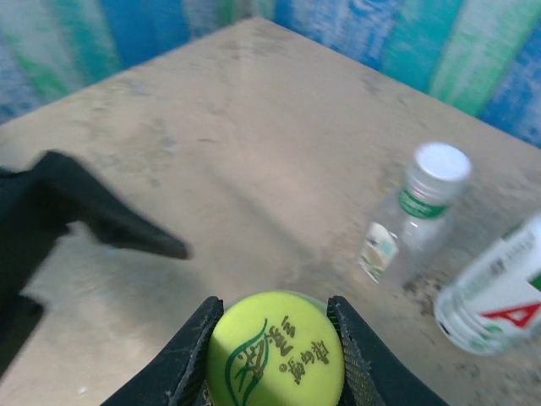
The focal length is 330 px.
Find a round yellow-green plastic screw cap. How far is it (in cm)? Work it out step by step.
Pixel: (276, 355)
Edge pixels: (209, 348), (341, 348)
Size in the image = 341 − 209 = 132 px
Physical size ≈ 2.8 cm
Distance from the camera = focal length × physical size ÷ size in the image = 330 × 2.8 ÷ 132 = 7.0 cm
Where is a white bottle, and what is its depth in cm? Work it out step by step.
Pixel: (410, 227)
Edge pixels: (388, 195), (447, 236)
Size in the image = √((447 − 388)² + (236 − 195)²) = 72 px
Physical size ≈ 6.1 cm
Distance from the camera = focal length × physical size ÷ size in the image = 330 × 6.1 ÷ 72 = 28.0 cm
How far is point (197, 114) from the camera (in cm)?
52.4
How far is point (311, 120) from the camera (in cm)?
51.4
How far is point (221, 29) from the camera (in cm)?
77.1
